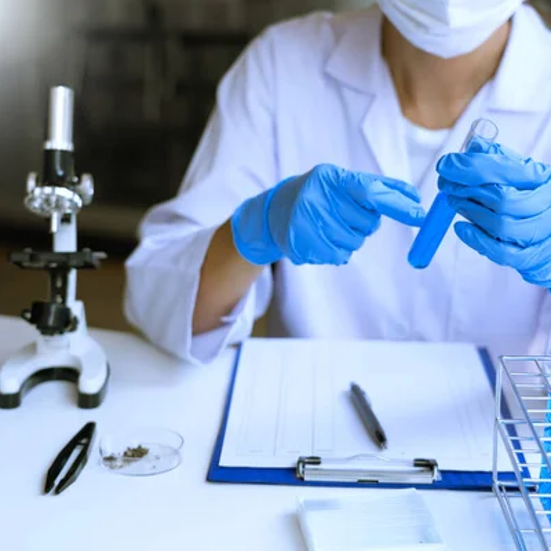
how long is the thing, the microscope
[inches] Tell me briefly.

Roughly 10.5 in at its longest.

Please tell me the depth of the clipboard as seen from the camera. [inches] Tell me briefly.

39.7 in, roughly.

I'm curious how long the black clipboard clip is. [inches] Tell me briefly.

I'd say 4.2 in.

